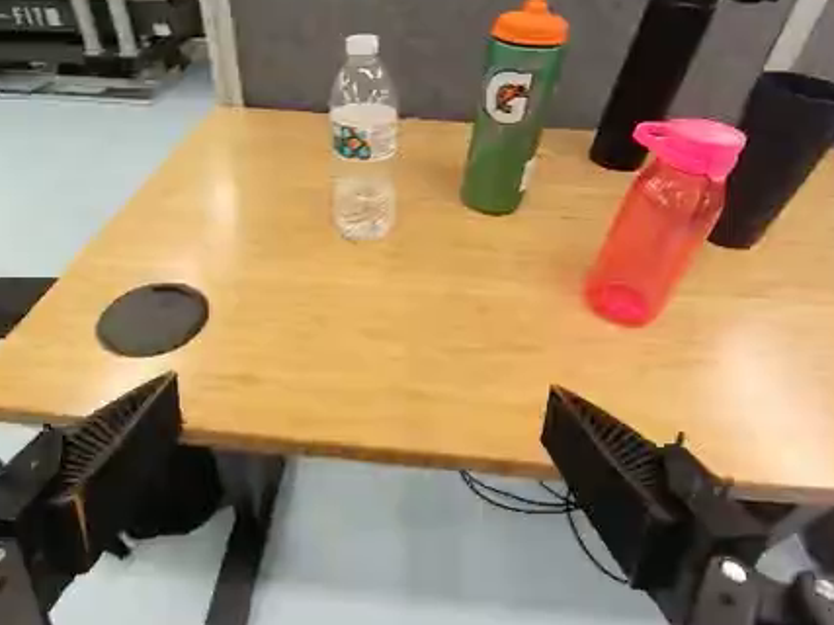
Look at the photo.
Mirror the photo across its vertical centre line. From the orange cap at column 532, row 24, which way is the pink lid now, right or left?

left

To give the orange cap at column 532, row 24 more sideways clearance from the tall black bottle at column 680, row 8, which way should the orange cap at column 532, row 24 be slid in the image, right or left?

left

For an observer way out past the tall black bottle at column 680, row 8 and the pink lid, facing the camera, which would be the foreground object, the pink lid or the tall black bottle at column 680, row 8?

the tall black bottle

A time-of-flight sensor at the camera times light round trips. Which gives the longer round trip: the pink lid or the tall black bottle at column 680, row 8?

the tall black bottle

